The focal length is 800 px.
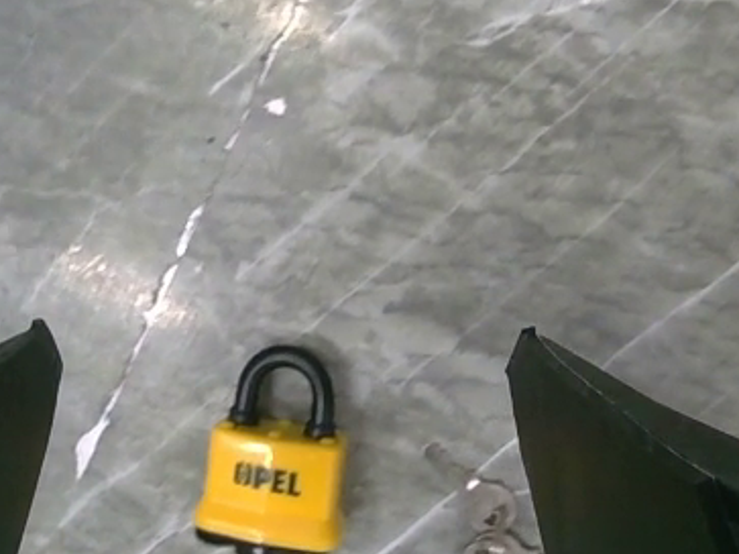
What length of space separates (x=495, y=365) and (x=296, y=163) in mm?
96

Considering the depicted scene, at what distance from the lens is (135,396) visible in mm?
281

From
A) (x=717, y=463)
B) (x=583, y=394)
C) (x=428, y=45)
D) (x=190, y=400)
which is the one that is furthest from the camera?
(x=190, y=400)

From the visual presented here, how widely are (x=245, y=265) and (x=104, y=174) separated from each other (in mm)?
58

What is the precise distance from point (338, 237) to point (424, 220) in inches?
1.15

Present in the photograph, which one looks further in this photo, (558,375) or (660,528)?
(558,375)

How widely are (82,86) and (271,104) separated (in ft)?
0.214

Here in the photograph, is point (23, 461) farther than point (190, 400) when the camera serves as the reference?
No

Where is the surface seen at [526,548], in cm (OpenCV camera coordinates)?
(5.4, 9.5, 28.7)

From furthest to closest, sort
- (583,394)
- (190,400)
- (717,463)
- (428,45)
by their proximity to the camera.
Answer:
(190,400) > (428,45) > (583,394) > (717,463)

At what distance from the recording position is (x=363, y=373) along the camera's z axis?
0.279 m

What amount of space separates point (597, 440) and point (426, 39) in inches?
7.17

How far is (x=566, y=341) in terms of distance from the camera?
276mm

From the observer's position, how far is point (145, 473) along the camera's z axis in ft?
0.938

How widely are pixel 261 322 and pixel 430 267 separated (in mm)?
61

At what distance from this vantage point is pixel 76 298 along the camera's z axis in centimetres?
27.6

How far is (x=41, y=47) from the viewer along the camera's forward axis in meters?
0.262

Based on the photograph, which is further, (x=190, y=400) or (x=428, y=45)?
(x=190, y=400)

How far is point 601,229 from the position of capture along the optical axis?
0.885ft

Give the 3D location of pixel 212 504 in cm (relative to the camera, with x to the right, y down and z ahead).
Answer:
(-5.1, 7.4, 26.0)

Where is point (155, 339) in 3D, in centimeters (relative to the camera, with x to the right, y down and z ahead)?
(-7.5, 2.2, 27.8)

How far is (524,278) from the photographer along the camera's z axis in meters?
0.273

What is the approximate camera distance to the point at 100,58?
262mm
